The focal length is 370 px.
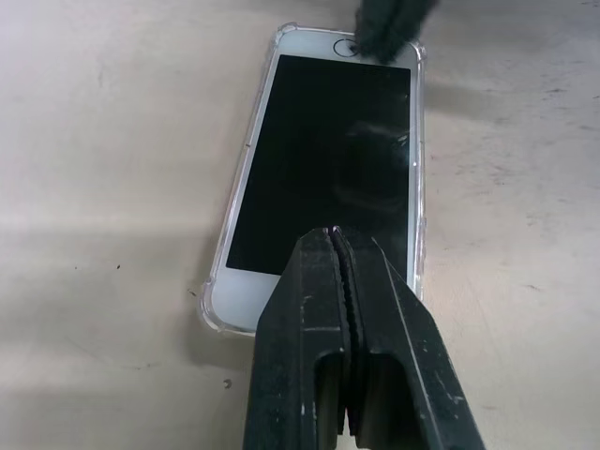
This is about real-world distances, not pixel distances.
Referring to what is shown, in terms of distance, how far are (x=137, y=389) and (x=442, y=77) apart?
0.460 ft

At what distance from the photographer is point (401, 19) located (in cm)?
13.0

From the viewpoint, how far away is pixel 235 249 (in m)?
0.107

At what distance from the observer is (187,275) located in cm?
10.4

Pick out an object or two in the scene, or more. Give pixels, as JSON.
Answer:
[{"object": "clear plastic phone case", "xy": [246, 155]}, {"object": "white smartphone", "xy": [328, 159]}]

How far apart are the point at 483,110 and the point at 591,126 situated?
1.50 inches

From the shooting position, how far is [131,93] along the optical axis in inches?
5.44

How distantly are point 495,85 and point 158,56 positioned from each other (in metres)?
0.130

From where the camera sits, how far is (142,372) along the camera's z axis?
0.311ft

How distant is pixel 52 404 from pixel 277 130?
10.2 cm

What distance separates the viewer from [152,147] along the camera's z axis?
126mm

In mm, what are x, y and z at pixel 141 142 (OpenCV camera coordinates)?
(-55, -29, 128)

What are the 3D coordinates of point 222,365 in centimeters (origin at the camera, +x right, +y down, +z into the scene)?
(-1.9, 3.4, 8.9)

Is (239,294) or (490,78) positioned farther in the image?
(490,78)

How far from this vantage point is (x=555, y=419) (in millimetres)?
89

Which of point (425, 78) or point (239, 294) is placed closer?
point (239, 294)

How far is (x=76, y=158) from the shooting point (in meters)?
0.127
